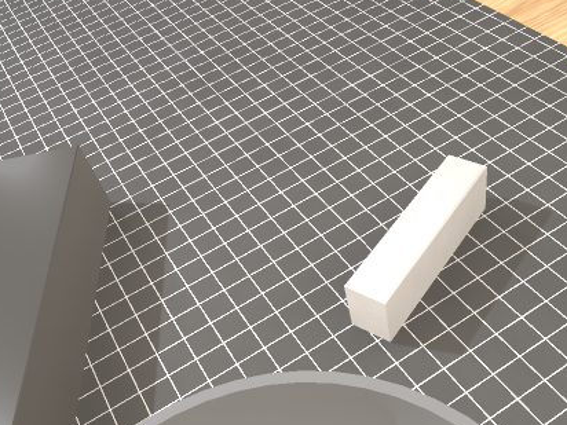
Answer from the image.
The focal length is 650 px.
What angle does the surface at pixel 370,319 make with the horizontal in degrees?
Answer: 90°
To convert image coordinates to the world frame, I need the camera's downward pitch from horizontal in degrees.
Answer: 43°
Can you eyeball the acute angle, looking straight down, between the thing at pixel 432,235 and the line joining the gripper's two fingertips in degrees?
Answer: 54°
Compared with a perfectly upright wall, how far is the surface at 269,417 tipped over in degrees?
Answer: 7°
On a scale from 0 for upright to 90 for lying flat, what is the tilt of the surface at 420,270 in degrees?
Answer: 1°
